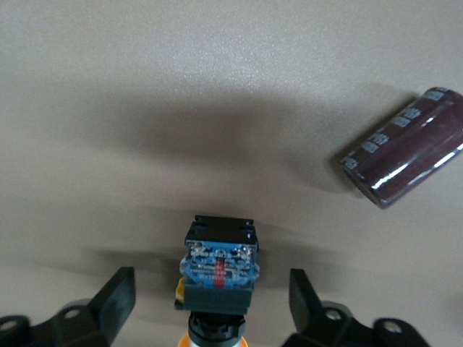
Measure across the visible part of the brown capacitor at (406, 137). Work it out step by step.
Real size ≈ 2.8 cm
Opposite edges: (392, 118), (432, 172)
Size in pixels = √((432 − 392)² + (172 − 118)²) = 67 px
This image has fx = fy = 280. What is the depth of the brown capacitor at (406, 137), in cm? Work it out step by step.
Depth = focal length × real size / size in pixels = 280 × 2.8 / 67 = 11.7 cm
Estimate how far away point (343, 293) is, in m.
0.164
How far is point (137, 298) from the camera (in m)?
0.167
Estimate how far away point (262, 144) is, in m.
0.141
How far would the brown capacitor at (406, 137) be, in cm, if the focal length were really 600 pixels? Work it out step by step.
Depth = focal length × real size / size in pixels = 600 × 2.8 / 67 = 25.1 cm
